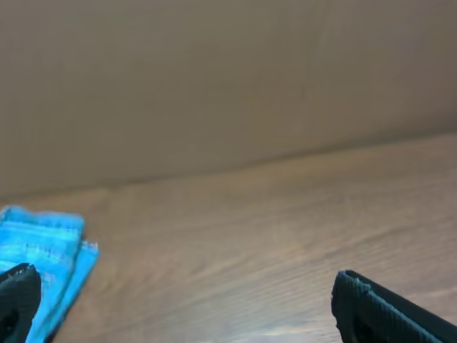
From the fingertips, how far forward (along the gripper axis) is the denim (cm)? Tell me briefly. The gripper's remaining advance to be level with the denim is 31 centimetres.
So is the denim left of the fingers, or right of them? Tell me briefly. Compared with the jaws, the denim is off to the left.
